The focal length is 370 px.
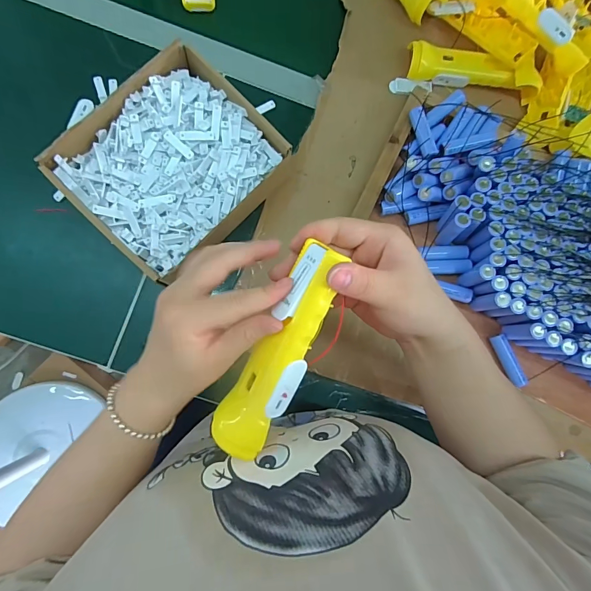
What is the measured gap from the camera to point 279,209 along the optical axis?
0.467 m

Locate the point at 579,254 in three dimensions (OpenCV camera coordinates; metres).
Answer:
(0.317, -0.045, 0.412)

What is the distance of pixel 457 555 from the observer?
19.8 cm

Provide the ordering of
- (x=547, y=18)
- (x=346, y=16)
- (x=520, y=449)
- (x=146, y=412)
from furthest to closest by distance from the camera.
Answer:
(x=346, y=16) > (x=547, y=18) > (x=520, y=449) > (x=146, y=412)

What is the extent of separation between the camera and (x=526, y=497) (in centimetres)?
27.8

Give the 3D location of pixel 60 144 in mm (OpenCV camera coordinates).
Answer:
(-242, -155, 379)

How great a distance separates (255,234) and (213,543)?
32.9cm

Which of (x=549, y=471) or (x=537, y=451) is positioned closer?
(x=549, y=471)

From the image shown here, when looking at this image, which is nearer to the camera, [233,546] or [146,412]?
[233,546]

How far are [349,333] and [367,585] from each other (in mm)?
283

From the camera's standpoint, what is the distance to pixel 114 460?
0.287 m

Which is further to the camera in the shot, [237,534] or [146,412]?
[146,412]

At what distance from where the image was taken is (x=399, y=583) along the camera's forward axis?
0.184 metres

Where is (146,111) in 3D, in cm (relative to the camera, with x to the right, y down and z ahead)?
(-16.3, -20.2, 40.4)

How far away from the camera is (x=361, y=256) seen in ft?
0.893

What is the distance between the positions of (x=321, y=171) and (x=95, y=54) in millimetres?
321

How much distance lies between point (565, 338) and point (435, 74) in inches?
14.64

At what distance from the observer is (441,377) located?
0.305 meters

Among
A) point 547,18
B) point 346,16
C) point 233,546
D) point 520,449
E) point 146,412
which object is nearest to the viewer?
point 233,546

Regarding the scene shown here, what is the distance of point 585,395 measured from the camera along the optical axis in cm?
45.5

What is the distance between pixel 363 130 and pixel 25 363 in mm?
1128

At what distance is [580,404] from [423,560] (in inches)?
15.24

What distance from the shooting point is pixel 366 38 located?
1.676 ft
